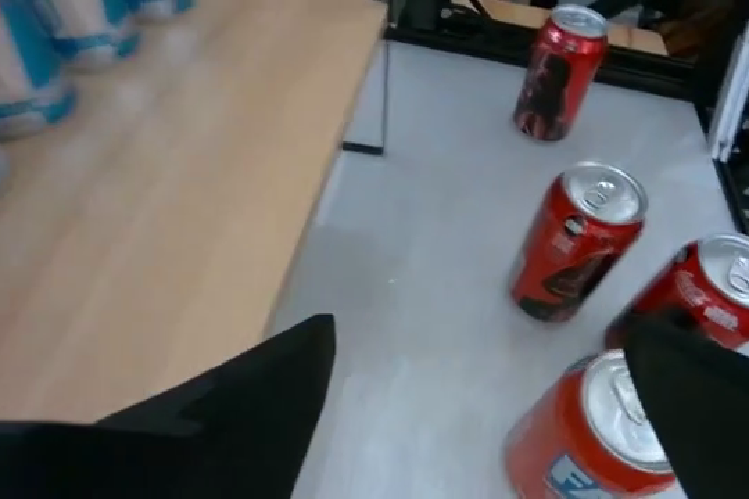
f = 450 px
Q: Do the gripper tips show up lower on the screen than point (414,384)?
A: no
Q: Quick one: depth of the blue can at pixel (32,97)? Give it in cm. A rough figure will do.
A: 20 cm
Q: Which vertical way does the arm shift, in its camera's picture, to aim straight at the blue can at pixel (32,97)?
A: up
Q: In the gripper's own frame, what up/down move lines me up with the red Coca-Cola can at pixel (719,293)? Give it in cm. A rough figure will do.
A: 5 cm down
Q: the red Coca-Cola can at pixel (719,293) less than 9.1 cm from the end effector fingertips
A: no
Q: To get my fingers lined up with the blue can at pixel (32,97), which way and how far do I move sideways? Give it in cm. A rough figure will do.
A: 19 cm to the left
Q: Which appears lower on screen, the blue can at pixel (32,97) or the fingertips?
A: the fingertips
